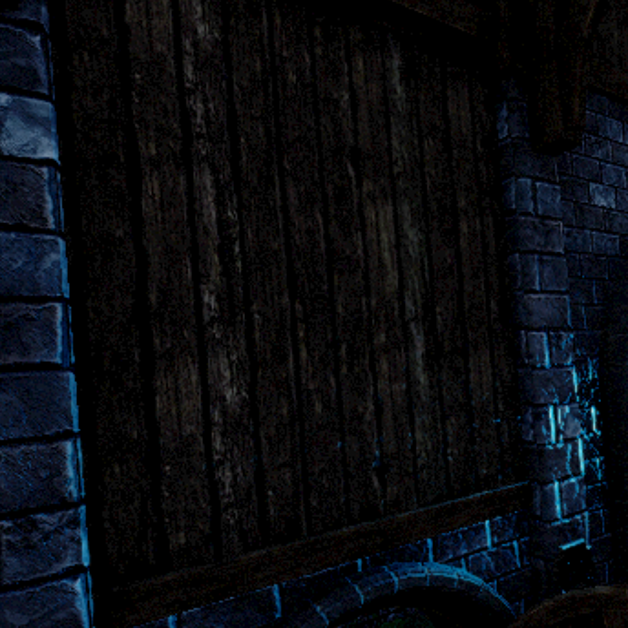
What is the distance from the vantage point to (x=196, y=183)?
2720mm

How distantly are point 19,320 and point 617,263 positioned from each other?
390 centimetres

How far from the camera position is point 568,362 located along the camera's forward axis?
366 centimetres

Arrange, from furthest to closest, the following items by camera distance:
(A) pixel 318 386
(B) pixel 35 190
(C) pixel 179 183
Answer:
(A) pixel 318 386 > (C) pixel 179 183 > (B) pixel 35 190

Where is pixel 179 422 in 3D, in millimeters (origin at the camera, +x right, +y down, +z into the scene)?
(-547, 470, 2514)

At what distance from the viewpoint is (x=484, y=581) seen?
326 centimetres

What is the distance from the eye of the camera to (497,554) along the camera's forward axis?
3.34 metres

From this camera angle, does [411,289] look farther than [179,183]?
Yes

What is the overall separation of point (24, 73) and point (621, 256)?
12.8 feet

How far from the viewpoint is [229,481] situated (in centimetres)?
257

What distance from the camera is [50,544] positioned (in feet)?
6.86

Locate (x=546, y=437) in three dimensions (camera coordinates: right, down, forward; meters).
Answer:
(1.47, 0.78, 3.46)

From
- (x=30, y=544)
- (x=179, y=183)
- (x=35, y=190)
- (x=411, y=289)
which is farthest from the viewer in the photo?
(x=411, y=289)

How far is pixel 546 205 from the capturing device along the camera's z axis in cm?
375

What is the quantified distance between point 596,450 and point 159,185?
10.6 ft

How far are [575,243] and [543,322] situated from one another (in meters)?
0.77

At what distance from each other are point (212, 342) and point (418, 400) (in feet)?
3.94

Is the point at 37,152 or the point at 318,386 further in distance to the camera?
the point at 318,386

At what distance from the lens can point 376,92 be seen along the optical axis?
3.32 metres

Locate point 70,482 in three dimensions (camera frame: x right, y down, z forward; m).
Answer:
(-0.85, 0.61, 2.15)

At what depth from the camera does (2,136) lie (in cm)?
225

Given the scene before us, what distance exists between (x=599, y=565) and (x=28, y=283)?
377cm

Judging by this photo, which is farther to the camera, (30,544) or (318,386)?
(318,386)
